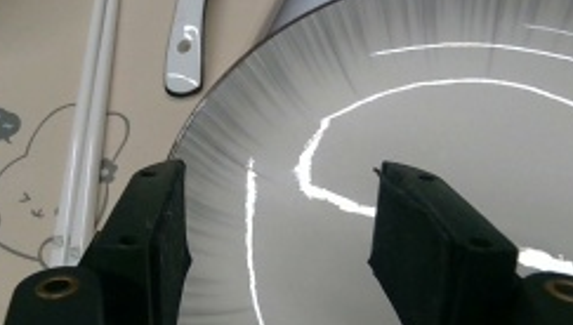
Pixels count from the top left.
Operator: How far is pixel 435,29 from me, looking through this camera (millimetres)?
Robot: ~188 millimetres.
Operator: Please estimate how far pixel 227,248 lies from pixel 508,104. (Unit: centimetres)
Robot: ~10.5 centimetres.
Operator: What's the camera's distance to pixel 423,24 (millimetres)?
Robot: ~188 millimetres.
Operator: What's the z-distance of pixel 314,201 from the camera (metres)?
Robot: ~0.179 metres.
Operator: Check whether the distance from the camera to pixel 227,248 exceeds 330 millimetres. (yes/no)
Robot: No.
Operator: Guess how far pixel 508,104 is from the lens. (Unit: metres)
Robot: ~0.179 metres.
